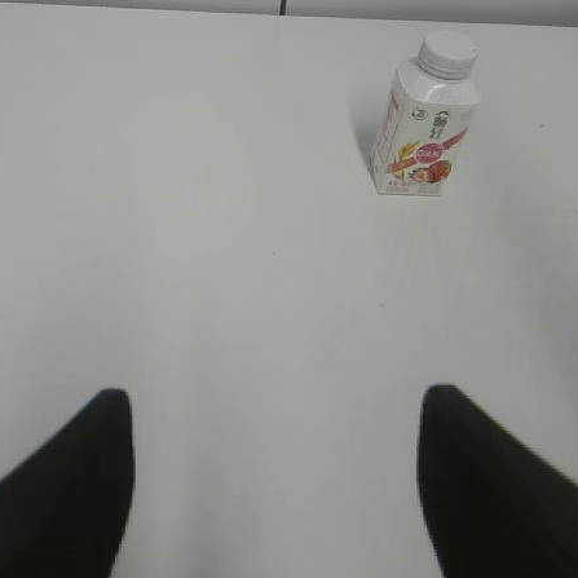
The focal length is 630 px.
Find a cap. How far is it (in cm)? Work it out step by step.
Pixel: (448, 53)
Edge pixels: (421, 45), (473, 62)
Size in the image = √((473 − 421)² + (62 − 45)²) = 55 px
Real size ≈ 3.4 cm
Depth = focal length × real size ÷ size in the image = 630 × 3.4 ÷ 55 = 38.9 cm
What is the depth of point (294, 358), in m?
0.370
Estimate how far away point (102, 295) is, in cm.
39.5
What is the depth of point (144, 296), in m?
0.395
